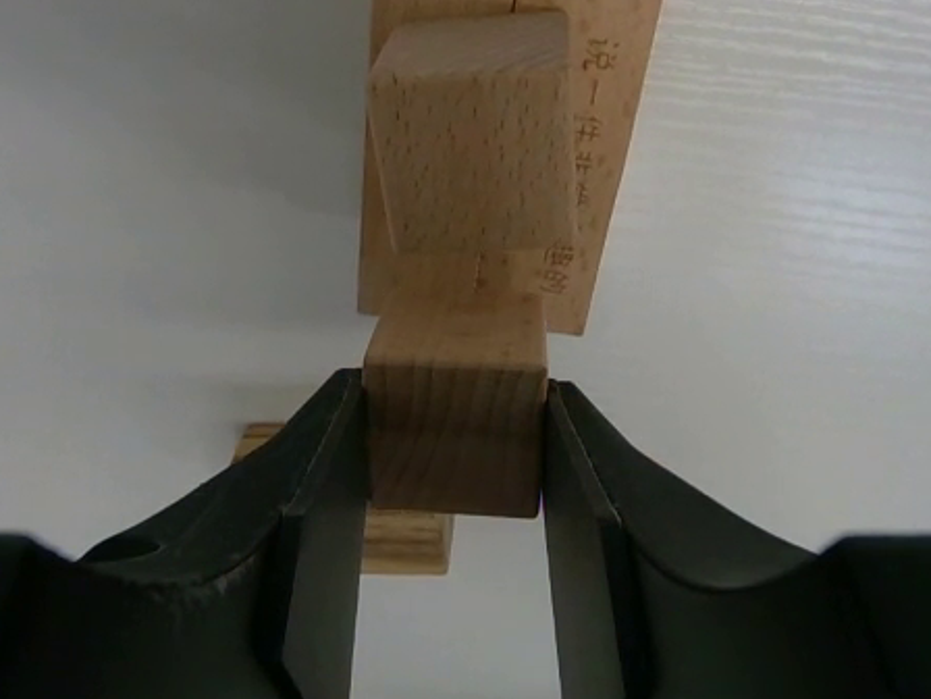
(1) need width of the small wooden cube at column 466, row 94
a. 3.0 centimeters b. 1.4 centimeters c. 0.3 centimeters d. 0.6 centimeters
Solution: a
